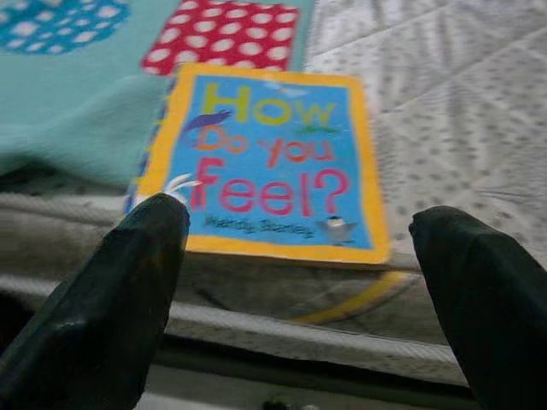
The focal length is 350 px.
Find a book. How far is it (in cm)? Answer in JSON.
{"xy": [269, 159], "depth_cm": 25.8}
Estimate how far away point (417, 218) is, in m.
0.102
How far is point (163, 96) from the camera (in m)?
0.292
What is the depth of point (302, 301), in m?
0.238
